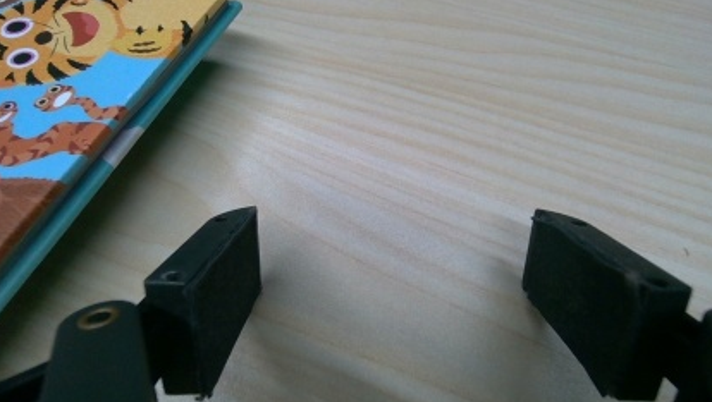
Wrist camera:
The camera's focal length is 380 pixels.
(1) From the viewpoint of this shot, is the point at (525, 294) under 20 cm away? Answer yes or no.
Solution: Yes
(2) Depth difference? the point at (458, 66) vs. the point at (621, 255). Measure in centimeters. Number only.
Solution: 8.1
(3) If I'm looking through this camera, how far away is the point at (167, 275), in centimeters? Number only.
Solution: 6.1
